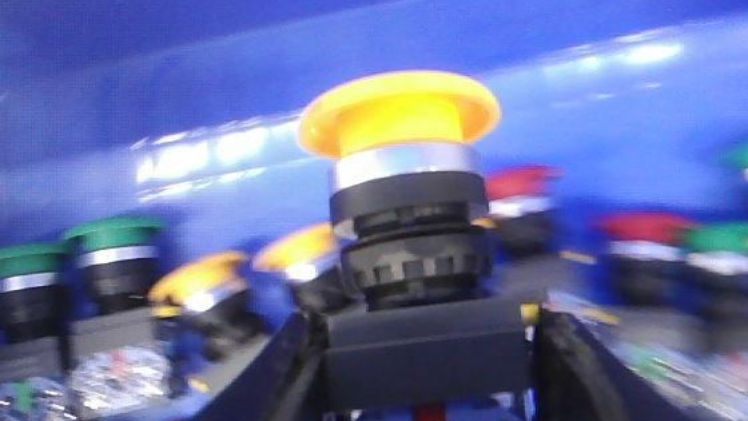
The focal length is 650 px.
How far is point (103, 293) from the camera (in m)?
0.270
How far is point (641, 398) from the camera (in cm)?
8.5
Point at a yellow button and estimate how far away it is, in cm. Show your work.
Pixel: (402, 107)
Edge pixels: (300, 123), (495, 99)
Span in the image = √((495 - 300)² + (123 - 99)²) = 196 px
Real span ≈ 3.3 cm
Distance from the camera = focal length · real span / span in the image = 650 · 3.3 / 196 = 10.9 cm
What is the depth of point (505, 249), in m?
0.274
